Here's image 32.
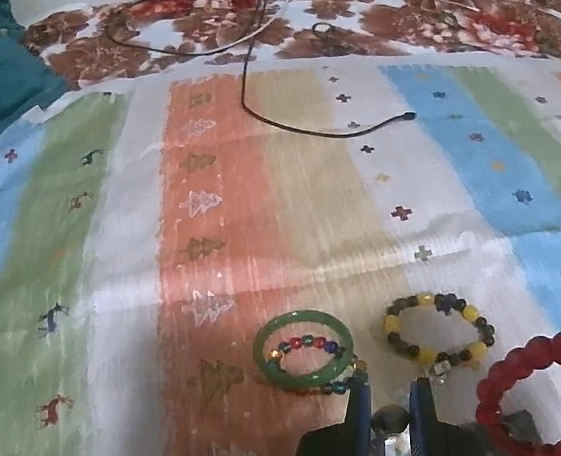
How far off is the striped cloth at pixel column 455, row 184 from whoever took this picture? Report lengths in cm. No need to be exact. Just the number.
46
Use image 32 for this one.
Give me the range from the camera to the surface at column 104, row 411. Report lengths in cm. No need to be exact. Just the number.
30
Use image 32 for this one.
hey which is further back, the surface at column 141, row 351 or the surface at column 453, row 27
surface at column 453, row 27
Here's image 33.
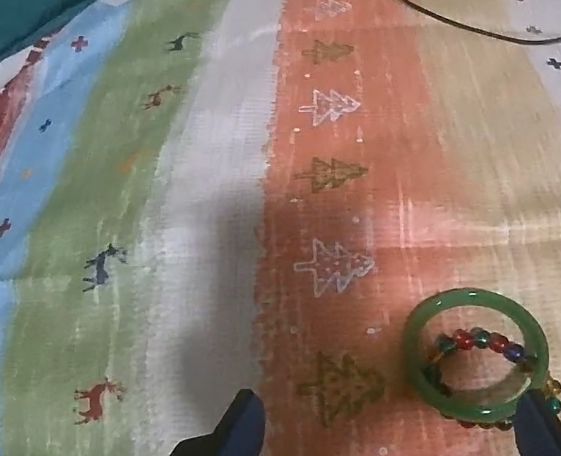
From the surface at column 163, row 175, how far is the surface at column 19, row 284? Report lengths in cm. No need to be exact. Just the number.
13
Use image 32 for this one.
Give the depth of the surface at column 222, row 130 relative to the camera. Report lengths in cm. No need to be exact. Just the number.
54
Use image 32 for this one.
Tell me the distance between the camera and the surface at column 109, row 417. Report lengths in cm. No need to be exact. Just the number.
29
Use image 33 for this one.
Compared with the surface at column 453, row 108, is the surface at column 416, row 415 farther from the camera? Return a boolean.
False
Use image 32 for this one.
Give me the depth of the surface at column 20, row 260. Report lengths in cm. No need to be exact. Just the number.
42
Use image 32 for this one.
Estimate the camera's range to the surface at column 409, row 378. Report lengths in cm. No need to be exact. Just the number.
31
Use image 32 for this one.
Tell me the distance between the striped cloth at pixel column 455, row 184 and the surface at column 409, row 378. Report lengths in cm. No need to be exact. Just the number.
24
